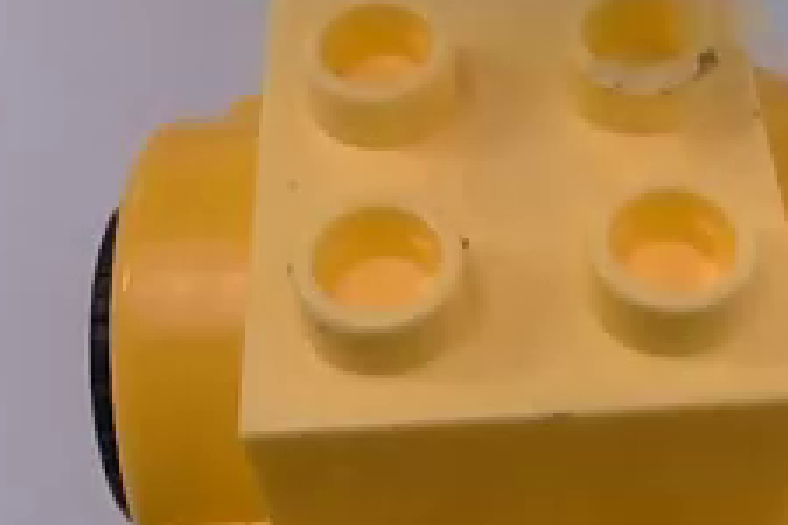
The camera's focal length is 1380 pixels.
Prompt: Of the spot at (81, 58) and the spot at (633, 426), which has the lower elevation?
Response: The spot at (81, 58).

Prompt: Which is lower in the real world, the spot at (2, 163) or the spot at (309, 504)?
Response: The spot at (2, 163).

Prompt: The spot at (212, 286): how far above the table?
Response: ~3.1 cm.

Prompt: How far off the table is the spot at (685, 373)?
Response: ~4.1 cm.

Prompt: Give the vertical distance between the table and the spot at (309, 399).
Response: ~4.1 cm.

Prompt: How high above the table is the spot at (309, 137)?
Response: ~4.2 cm.

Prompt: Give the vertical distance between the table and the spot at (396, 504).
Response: ~3.2 cm.

